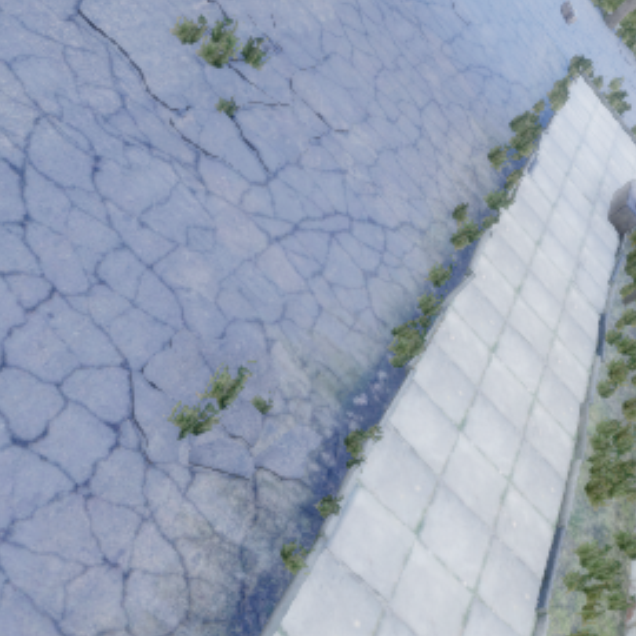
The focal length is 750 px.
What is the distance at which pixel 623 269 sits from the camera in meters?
16.8

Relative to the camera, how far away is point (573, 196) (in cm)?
1713

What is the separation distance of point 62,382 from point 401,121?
28.4 ft

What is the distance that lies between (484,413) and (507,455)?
2.21 feet

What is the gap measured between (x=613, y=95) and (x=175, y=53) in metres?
17.2

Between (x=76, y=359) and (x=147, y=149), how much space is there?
3.04m

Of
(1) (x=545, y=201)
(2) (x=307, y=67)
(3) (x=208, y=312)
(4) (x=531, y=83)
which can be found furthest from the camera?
(4) (x=531, y=83)

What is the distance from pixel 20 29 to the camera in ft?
28.5

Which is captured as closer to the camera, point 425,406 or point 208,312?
point 208,312

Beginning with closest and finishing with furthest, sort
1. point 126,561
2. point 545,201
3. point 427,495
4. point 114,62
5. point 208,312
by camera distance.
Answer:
point 126,561 < point 208,312 < point 427,495 < point 114,62 < point 545,201

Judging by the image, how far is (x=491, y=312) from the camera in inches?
469

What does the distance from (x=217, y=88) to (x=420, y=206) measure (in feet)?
12.1

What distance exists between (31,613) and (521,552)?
19.7 feet

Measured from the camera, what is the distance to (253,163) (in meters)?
10.0

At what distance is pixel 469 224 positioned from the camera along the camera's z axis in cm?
1255

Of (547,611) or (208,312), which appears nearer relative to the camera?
(208,312)

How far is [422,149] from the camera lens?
13.4 meters

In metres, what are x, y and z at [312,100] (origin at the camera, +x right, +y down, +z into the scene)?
(-0.02, -3.22, 11.74)

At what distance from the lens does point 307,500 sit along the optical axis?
24.8ft

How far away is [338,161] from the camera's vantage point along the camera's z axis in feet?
37.3

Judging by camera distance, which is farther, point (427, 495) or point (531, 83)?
point (531, 83)

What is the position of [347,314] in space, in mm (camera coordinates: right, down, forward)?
(416, -11, 9573)

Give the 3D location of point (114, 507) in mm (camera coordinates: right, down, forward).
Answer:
(-1640, 1582, 6292)
